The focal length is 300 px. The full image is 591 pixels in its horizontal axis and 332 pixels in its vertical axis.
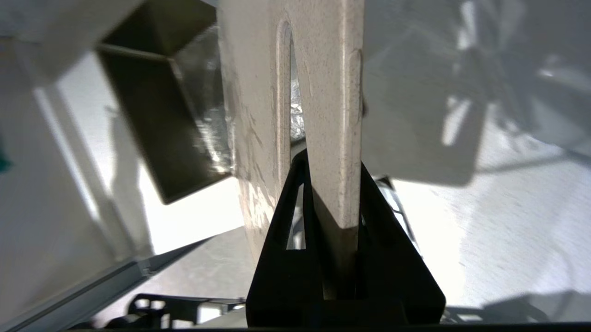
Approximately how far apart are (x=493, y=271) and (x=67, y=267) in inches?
34.49

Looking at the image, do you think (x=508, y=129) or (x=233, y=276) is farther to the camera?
(x=233, y=276)

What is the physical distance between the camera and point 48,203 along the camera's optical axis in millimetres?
699

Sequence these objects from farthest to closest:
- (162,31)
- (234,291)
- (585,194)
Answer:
(234,291) > (162,31) > (585,194)

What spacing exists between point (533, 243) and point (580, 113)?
0.19m

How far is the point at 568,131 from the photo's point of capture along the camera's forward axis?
0.39m

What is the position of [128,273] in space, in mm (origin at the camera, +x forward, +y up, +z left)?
(789, -291, 452)

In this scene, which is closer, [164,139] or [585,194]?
[585,194]

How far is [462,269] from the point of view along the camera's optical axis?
45.9cm

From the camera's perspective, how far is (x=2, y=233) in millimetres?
611

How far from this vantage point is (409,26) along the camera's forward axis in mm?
478

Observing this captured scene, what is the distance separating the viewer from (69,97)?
80.4 centimetres

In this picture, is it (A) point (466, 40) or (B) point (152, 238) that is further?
(B) point (152, 238)

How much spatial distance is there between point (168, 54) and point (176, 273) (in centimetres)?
166.8

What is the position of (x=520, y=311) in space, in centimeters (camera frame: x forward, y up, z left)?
(43.7, -22.0, -34.0)

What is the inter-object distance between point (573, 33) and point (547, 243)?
11.28 inches

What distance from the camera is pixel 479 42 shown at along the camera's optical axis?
0.44 meters

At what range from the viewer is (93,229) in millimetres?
758

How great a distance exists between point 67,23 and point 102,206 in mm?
489

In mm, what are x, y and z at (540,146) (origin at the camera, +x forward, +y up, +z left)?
(399, 27, -338)

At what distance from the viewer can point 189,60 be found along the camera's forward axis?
2.777 feet

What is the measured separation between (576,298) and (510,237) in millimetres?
115

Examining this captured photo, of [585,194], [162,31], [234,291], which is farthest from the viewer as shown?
[234,291]
